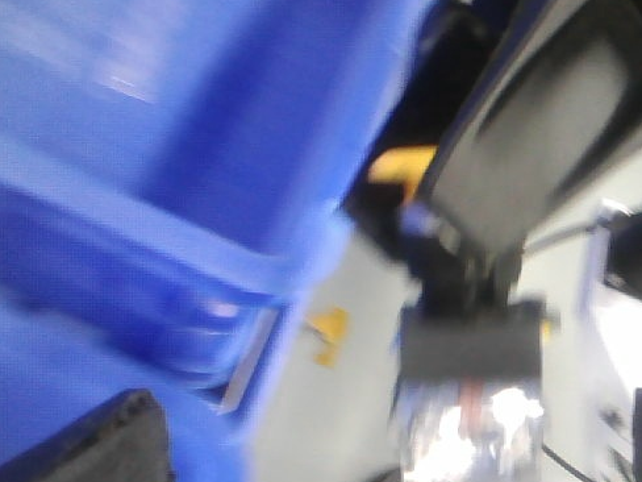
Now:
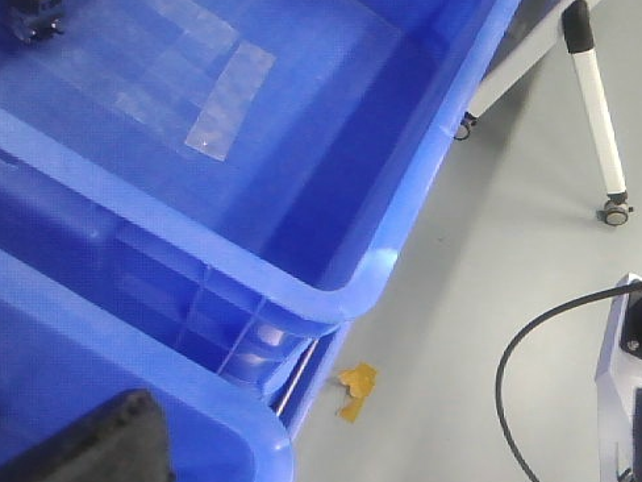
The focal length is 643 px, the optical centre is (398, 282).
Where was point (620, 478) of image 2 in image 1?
[603, 415]
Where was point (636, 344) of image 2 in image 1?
[618, 280]
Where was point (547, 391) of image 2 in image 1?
hidden
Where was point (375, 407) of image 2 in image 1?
[351, 351]
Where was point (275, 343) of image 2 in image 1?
[222, 314]
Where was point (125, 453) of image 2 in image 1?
on the gripper
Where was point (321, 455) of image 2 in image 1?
[299, 403]
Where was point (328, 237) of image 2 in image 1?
[281, 184]
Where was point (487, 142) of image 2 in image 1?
hidden
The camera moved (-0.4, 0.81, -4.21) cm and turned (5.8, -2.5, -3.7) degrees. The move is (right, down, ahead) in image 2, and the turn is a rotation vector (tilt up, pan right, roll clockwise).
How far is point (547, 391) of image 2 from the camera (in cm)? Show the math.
In image 1: hidden, so can't triangulate
Depth by eye ≈ 141.1 cm
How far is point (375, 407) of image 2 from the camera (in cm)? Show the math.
In image 1: (351, 351)
Lens distortion: small
Corrected for the turn = (351, 351) rotated by (-5.8, 2.5, 3.7) degrees = (372, 415)
Shift in y = 415 − 407 = 8 px, too small to triangulate
Depth by eye ≈ 126.4 cm
